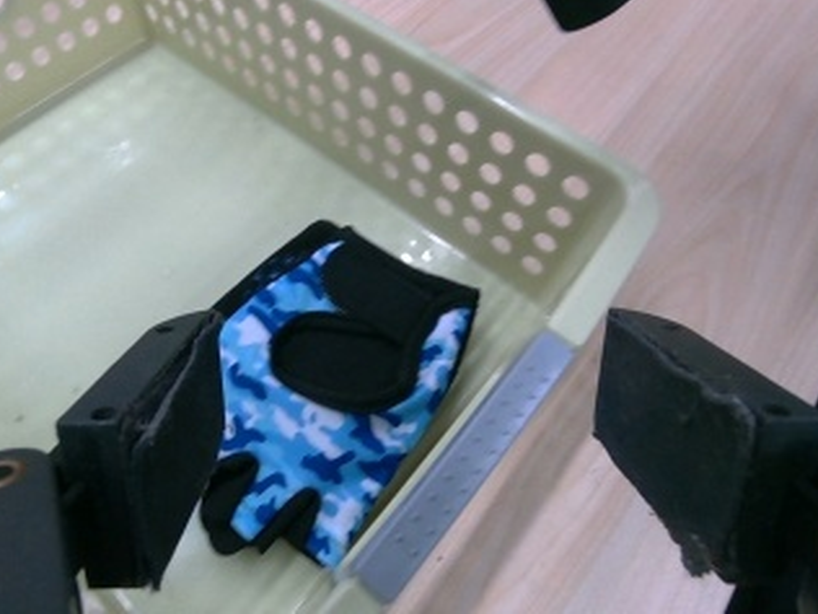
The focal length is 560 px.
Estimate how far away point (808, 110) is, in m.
0.304
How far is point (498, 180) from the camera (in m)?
0.212
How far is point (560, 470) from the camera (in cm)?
21.3
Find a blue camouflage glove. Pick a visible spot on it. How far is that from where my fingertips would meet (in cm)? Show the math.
Where the fingertips would meet: at (415, 340), depth ≈ 11.4 cm
Blue camouflage glove: at (345, 327), depth ≈ 21.3 cm
Forward = object depth - fingertip depth = 21.3 - 11.4 = 9.9 cm
Right of the fingertips ≈ -1.8 cm
Down from the fingertips ≈ 0.2 cm
Straight-line distance = √(forward² + right² + down²) = √(9.9² + (-1.8)² + 0.2²) = 10.1 cm
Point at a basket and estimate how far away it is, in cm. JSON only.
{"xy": [78, 161], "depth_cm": 27.6}
